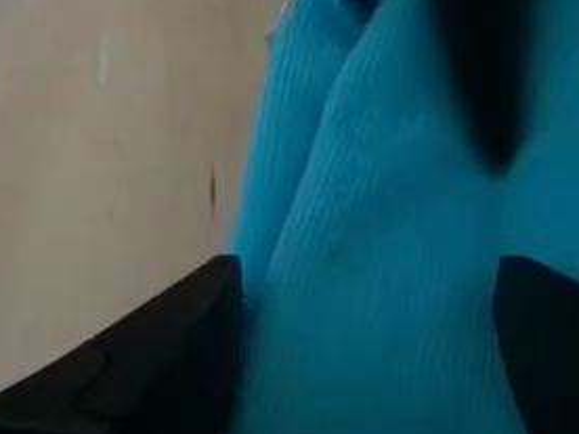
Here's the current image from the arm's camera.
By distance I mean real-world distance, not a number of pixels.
**Question:** distance the point at (517, 99) and the point at (462, 294)
**Answer:** The distance is about 4.1 cm.

**Question:** Measure how far the point at (225, 214) and the point at (345, 61) are from each other.
**Answer:** About 4.2 cm, straight-line.

**Question:** Along the viewing direction, how far away is the point at (225, 214)?
**Answer:** 14.8 cm from the camera.

**Question:** Does the camera see the point at (345, 61) from a shorter distance than the point at (147, 193)?
**Answer:** yes

**Question:** Between the point at (131, 420) and the point at (462, 294), which is at greater depth?
**Answer:** That's the point at (462, 294).

**Question:** From where this photo was taken, how far away is the point at (517, 99)?
**Answer:** Approximately 12.4 cm.

**Question:** From the camera, how far is the point at (288, 323)?
**Answer:** Around 10.5 cm.

